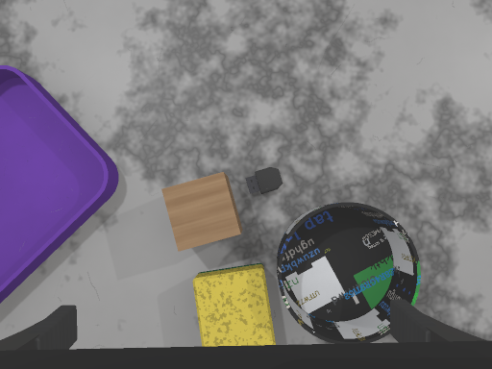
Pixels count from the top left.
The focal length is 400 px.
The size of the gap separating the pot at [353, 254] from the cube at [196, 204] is 3.2 centimeters.
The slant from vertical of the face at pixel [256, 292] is 90 deg.
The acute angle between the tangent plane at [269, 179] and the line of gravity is 89 deg.
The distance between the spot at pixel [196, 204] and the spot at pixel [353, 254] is 14.0 centimeters.
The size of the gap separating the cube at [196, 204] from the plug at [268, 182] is 1.4 centimeters.
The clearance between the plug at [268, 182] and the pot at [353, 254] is 3.0 centimeters.
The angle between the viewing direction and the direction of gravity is 3 deg.
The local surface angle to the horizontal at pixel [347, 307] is 0 deg.
